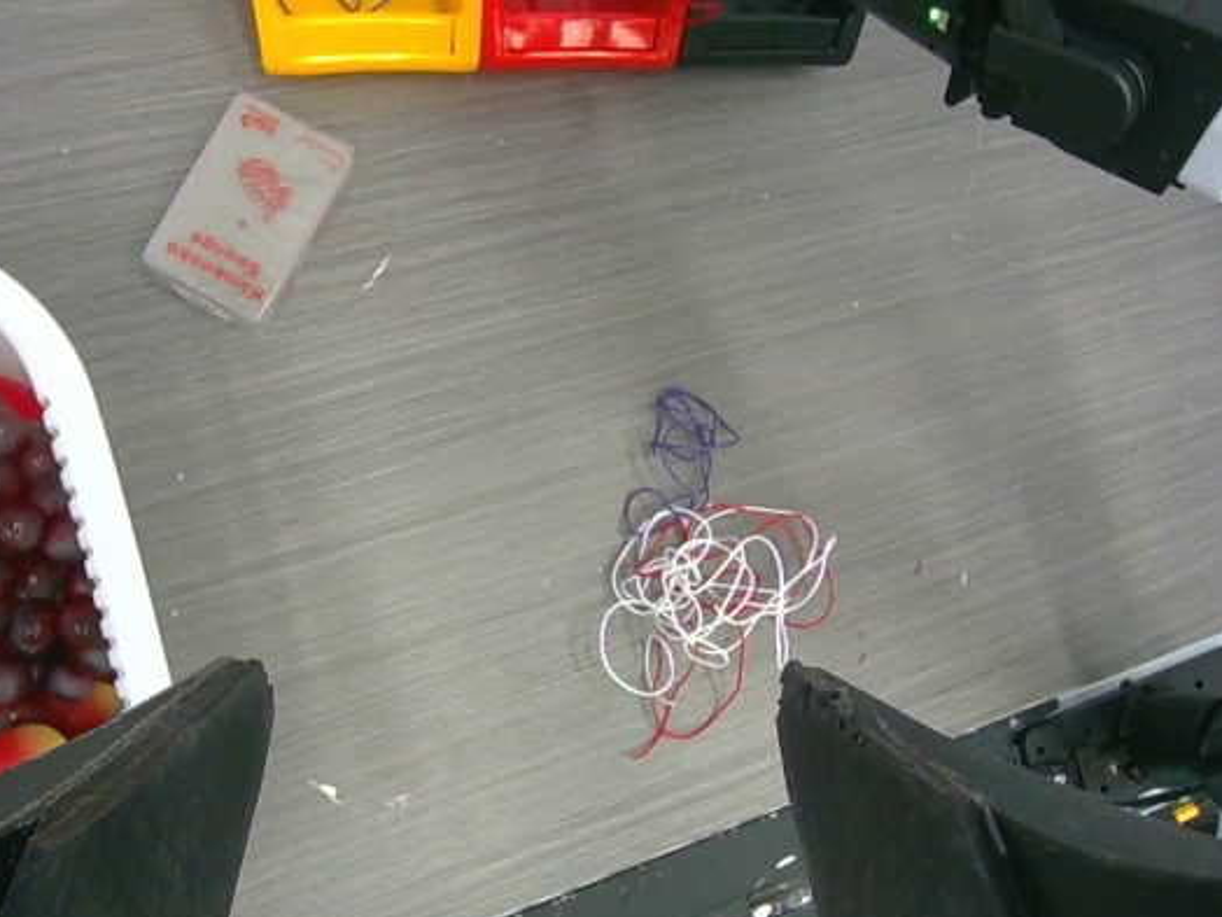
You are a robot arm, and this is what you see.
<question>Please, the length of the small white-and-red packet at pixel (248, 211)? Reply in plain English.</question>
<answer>I'd say 11.5 cm.</answer>
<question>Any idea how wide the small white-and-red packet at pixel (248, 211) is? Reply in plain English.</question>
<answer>It's about 7.1 cm across.</answer>
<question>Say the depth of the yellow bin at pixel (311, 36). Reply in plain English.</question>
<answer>Its depth is about 48.4 cm.</answer>
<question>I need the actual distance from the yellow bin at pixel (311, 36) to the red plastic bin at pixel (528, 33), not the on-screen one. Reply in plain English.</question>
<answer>About 12.0 cm, straight-line.</answer>
